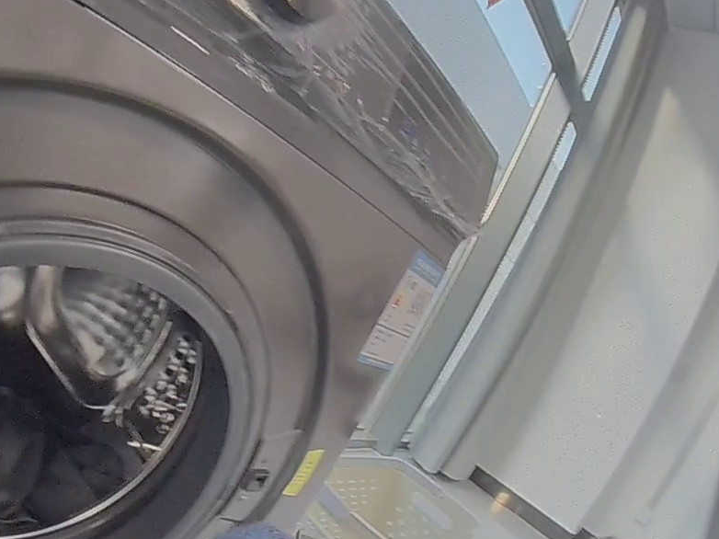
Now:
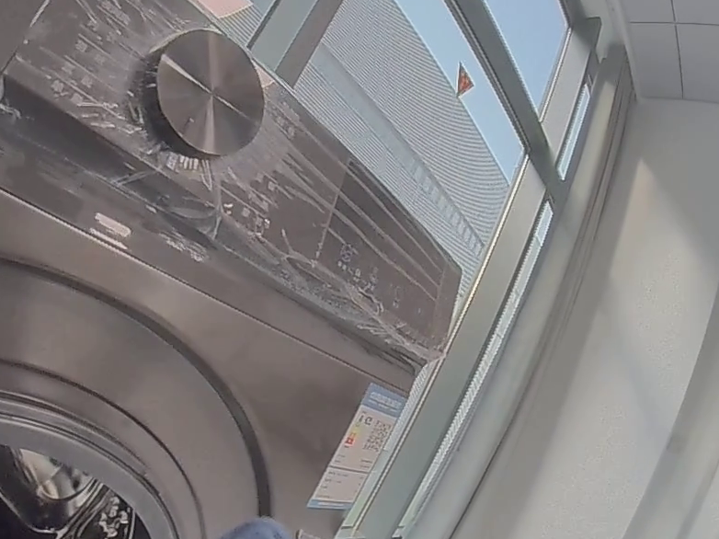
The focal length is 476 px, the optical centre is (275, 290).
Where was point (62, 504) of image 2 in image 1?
[112, 380]
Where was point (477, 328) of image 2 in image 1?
[495, 240]
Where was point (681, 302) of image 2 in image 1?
[696, 234]
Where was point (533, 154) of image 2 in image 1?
[560, 73]
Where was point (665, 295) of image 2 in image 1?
[680, 226]
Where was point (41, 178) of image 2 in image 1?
[166, 29]
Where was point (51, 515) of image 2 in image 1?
[102, 390]
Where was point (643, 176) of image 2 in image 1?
[668, 104]
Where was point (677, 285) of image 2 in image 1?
[693, 217]
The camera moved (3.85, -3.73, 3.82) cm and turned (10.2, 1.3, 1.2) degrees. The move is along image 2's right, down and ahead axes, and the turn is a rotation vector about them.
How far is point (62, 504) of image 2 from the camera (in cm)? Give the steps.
Same point in image 1: (112, 380)
Lens distortion: too large to triangulate
Depth by eye ≈ 55.4 cm
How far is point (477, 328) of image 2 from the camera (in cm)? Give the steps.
Same point in image 1: (495, 240)
Lens distortion: too large to triangulate
Depth by eye ≈ 201.4 cm
